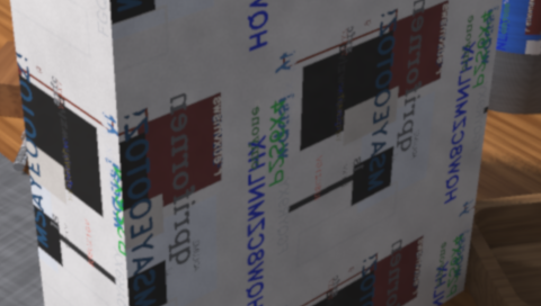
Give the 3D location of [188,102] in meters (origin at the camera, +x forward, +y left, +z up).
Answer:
(0.376, 0.026, 0.016)

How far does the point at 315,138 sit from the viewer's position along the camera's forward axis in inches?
16.81

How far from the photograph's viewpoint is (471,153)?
50.5 centimetres

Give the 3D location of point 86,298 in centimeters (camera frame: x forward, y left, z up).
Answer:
(42.1, 6.4, -5.1)

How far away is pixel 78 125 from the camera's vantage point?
379 mm

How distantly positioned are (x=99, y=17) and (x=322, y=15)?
0.088 m

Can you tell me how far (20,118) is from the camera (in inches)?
26.65

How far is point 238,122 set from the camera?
395 millimetres

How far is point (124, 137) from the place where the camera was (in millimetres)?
364

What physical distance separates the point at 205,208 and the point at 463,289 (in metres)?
0.193

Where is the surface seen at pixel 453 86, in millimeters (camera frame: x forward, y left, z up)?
(473, -73, 27)

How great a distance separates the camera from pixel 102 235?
15.51 inches

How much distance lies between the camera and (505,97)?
686 millimetres

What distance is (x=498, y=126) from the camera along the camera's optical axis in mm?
679
